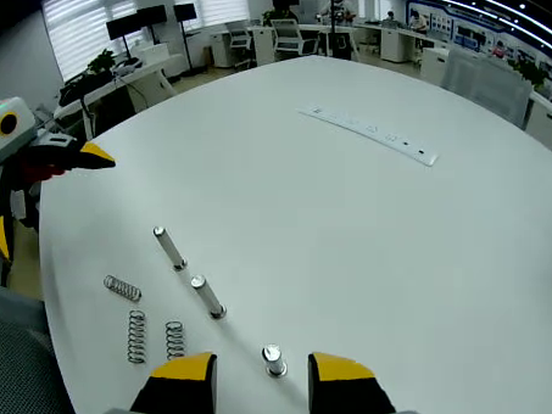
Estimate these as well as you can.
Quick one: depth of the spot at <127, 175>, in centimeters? 41.5 centimeters
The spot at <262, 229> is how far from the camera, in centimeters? 29.0 centimeters
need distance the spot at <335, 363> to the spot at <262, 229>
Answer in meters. 0.209 meters
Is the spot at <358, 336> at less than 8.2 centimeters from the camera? no
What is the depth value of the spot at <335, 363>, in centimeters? 8.8 centimeters
